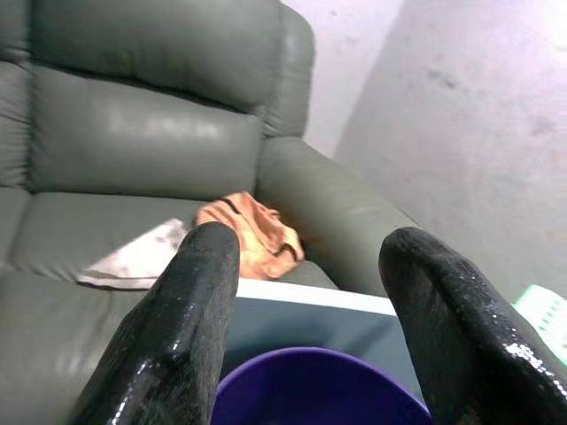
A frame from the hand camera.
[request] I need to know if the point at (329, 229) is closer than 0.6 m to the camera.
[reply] No.
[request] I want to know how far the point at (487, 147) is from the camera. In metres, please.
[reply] 0.995
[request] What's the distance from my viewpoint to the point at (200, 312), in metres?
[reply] 0.062
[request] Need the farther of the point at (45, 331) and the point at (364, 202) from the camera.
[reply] point at (364, 202)
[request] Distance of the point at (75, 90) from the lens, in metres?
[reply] 0.802
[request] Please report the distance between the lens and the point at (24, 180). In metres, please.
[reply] 0.795
